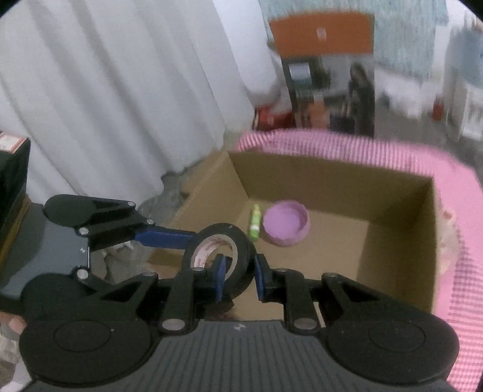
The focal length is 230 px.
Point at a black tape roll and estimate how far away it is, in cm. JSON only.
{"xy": [219, 234], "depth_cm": 16.0}
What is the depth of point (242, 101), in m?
1.299
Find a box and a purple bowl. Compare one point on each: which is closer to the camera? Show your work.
Box: at (326, 51), depth: about 72.9 cm
Purple bowl: at (287, 221), depth: about 34.0 cm
Compare the depths: 34.0 < 72.9
Closer: purple bowl
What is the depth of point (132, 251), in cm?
104.0
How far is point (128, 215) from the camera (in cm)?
17.9
